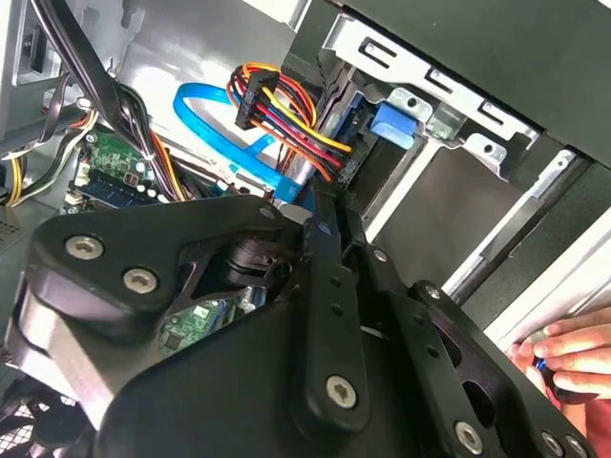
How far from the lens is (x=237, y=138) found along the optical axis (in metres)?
0.309

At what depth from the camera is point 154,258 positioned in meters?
0.075

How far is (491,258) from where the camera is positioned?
15.7 cm

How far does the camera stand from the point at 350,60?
0.124 metres

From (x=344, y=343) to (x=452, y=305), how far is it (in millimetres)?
58

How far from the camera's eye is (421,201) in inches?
10.81

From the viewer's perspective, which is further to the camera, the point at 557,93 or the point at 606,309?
the point at 606,309

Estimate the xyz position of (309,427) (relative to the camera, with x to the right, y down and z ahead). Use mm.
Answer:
(1, 31, 59)

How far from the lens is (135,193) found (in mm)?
307

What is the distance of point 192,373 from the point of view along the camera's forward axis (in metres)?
0.062

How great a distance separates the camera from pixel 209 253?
9.5 centimetres

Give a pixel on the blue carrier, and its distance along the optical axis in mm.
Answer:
(393,124), 142 mm

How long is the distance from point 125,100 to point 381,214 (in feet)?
0.529

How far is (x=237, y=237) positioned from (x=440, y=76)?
0.280ft

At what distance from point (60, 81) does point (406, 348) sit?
0.758 feet

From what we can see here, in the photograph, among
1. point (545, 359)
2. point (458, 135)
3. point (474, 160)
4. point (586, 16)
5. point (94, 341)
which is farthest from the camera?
point (545, 359)

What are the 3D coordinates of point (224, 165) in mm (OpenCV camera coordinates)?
(-53, -41, 254)

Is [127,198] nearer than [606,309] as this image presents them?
Yes
